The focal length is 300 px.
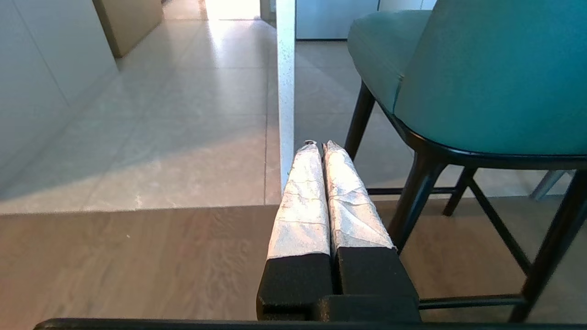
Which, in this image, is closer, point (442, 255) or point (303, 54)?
point (442, 255)

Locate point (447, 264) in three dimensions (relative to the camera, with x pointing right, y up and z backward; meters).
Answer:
(0.442, -0.276, -0.846)

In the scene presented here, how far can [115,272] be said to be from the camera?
81.6cm

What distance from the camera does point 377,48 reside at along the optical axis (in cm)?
47.1

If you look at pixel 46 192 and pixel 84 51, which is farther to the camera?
pixel 84 51

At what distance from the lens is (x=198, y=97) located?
1.581 metres

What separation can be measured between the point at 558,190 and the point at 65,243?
5.477 ft

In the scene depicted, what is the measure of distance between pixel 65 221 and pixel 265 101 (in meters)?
1.011

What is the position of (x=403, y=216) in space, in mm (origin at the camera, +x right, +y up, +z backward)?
(180, -78, -485)

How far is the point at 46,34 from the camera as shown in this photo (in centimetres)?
120.4

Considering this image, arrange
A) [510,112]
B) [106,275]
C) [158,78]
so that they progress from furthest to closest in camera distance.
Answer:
1. [158,78]
2. [106,275]
3. [510,112]

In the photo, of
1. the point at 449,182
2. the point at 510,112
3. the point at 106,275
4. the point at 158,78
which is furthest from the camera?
the point at 158,78

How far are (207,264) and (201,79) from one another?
1232mm

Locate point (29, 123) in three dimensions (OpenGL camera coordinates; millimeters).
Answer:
(-1011, 174, -1127)

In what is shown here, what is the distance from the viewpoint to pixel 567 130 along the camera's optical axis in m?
0.316

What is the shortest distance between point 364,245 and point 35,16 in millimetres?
1605

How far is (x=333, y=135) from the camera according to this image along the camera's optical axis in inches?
53.00

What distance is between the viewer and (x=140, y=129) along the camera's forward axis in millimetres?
1337

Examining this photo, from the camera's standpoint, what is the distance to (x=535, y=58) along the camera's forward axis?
0.258 metres

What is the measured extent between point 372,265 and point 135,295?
874mm

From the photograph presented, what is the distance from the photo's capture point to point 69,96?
1.338 metres
